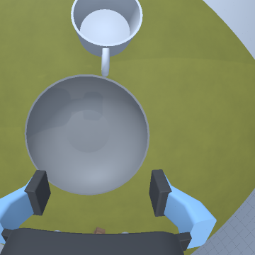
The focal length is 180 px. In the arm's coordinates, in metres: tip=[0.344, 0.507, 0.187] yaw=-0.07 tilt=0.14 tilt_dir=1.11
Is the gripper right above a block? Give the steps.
Block: at (99, 231)
Spot straight below the gripper: (98, 131)
Gap right in the picture ≈ -0.006 m
Gap up in the picture ≈ -0.225 m
Picture right, in the arm's axes = (cos(yaw), sin(yaw)) = (cos(-0.07), sin(-0.07)) = (0.998, -0.070)
Picture up, in the arm's axes = (-sin(yaw), cos(yaw)) = (0.070, 0.998)
Move = gap right × picture right + gap up × picture up = -0.006 × (0.998, -0.070) + (-0.225) × (0.070, 0.998) = (-0.022, -0.224) m
Target = tip + move = (0.344, 0.507) + (-0.022, -0.224) = (0.322, 0.283) m
Distance to move = √((-0.022)² + (-0.224)²) = 0.225 m
Lined up (within 0.02 m)? 0.225 ≥ 0.02, so no
